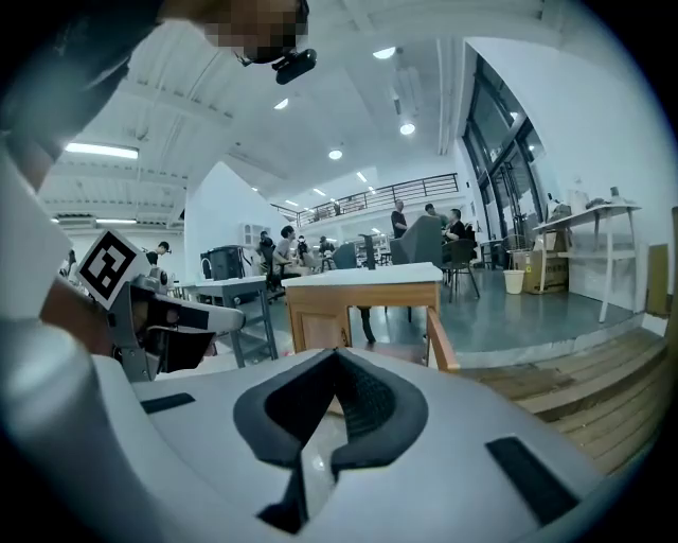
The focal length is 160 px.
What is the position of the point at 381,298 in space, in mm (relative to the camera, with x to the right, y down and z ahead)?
(140, 95, 490)

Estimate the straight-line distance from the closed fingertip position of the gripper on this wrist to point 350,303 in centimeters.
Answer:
44.5

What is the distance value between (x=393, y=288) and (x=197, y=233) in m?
3.561

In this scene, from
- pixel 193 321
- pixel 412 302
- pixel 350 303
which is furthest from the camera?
pixel 350 303

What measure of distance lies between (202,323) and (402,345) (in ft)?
2.464

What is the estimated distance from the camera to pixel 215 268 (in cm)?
239.2

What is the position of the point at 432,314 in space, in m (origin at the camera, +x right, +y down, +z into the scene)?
(0.263, 0.127, 0.395)

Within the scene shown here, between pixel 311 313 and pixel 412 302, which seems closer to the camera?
pixel 412 302

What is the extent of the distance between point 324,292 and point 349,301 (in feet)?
0.333

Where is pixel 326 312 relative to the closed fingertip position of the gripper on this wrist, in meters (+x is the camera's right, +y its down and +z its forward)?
(-0.033, 0.112, 0.484)

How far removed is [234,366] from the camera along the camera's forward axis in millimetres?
1181

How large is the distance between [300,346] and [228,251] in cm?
250.1

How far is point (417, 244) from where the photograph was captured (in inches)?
42.55

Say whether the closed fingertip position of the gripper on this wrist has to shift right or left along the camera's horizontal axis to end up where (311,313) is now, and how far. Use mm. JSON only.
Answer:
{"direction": "left", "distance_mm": 96}

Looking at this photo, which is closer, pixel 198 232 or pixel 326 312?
pixel 326 312

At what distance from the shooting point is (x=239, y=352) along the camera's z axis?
1042 mm

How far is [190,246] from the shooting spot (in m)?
2.318

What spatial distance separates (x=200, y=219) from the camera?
8.257ft

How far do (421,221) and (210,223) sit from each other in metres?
3.685

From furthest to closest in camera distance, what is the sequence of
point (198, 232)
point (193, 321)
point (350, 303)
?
point (198, 232), point (350, 303), point (193, 321)

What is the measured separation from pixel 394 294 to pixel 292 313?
440 millimetres

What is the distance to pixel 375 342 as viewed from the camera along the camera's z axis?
74.1 cm

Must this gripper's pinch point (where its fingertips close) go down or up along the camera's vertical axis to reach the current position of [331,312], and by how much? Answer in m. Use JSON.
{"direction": "down", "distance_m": 0.110}

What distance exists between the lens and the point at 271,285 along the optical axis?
8.771 ft

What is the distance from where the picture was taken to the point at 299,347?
2.193 ft

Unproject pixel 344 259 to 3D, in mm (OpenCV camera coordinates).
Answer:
(105, -132, 2251)

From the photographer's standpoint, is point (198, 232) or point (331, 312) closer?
point (331, 312)
